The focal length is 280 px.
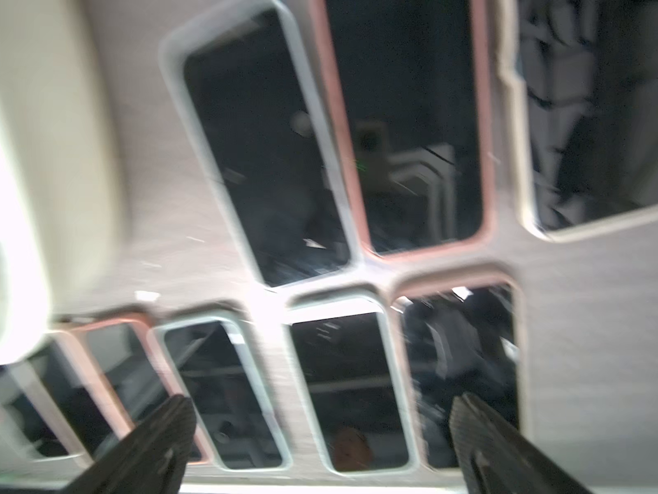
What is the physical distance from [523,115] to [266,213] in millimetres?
151

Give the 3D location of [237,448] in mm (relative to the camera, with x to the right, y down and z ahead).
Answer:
(-86, 176, 260)

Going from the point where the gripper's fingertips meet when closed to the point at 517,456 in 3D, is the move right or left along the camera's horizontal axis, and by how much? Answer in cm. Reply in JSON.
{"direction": "right", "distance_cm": 4.3}

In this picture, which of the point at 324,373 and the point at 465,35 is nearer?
the point at 465,35

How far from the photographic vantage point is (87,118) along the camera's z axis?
15.7 cm

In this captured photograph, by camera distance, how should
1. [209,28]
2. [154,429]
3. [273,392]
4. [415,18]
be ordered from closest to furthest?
1. [154,429]
2. [415,18]
3. [209,28]
4. [273,392]

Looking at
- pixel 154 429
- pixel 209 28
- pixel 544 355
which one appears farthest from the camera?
pixel 544 355

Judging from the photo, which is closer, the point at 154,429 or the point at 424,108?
the point at 154,429

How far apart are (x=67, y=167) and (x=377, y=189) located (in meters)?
0.16

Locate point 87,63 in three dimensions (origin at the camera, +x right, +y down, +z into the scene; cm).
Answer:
(-14.2, -10.0, 16.4)

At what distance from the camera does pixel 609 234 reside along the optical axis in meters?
0.15

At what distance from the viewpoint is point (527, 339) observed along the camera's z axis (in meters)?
0.18

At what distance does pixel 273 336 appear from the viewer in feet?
0.70

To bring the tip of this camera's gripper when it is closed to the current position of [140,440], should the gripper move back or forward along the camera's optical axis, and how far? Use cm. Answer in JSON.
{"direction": "back", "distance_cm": 2.4}

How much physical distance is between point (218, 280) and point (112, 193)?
3.30 inches

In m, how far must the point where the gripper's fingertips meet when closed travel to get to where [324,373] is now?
0.13

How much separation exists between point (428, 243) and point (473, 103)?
74 mm

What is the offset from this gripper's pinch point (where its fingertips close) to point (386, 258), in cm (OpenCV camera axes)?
(3.5, -4.4, 8.2)

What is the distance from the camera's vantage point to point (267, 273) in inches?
7.60

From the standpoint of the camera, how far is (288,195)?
17.1cm

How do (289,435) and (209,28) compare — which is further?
(289,435)

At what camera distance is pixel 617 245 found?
153 mm

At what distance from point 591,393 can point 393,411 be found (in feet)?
0.43

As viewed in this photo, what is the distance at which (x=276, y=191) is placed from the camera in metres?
0.17

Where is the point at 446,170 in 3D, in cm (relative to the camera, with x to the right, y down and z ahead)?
(6.6, -4.0, 15.5)

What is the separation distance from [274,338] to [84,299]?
0.16 meters

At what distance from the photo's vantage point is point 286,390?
9.03 inches
